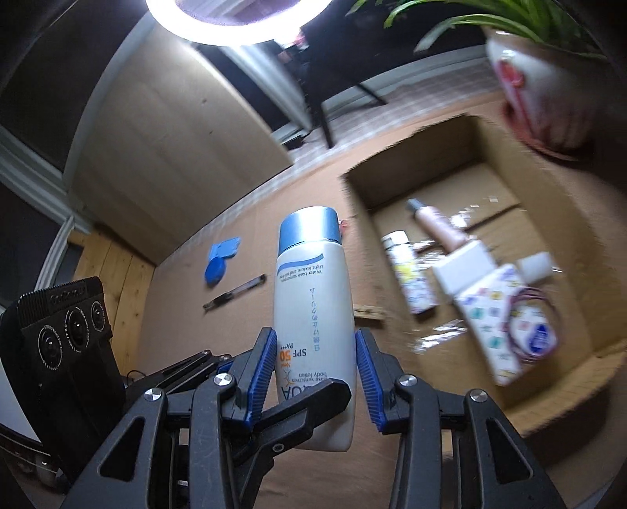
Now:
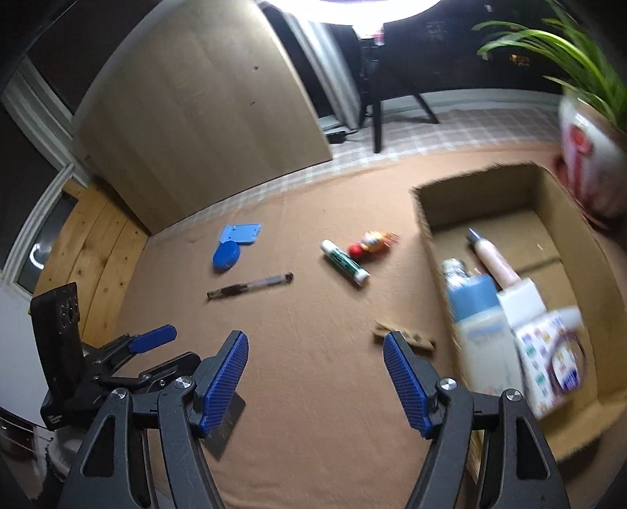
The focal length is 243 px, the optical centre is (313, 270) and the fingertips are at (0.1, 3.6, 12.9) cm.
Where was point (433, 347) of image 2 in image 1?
[384, 317]
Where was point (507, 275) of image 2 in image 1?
[451, 237]
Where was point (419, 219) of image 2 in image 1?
[351, 202]
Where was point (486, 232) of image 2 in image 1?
[431, 197]
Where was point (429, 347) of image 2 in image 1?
[380, 318]
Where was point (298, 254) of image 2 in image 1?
[270, 256]
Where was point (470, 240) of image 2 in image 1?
[411, 210]
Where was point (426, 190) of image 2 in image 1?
[354, 173]
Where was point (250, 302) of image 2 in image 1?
[236, 307]
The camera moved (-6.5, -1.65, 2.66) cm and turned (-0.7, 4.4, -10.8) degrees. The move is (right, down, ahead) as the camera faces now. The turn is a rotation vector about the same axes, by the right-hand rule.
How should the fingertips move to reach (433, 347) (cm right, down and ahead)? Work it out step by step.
Match in image 1: (384, 317)
Lens distortion: too large to triangulate
Depth ≈ 18.6 cm
Right of the camera ≈ 10.4 cm
Down from the camera ≈ 6.7 cm
From the fingertips = (right, down, depth) - fingertips = (10.4, 6.7, 18.6) - (0.1, 3.6, 12.9) = (10.3, 3.1, 5.7) cm
Between the fingers? no
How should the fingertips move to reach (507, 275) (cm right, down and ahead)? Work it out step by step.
Match in image 1: (451, 237)
Lens distortion: too large to triangulate
Depth ≈ 16.7 cm
Right of the camera ≈ 17.4 cm
Down from the camera ≈ 0.5 cm
From the fingertips = (right, down, depth) - fingertips = (17.4, 0.5, 16.7) - (0.1, 3.6, 12.9) = (17.3, -3.1, 3.8) cm
Between the fingers? no
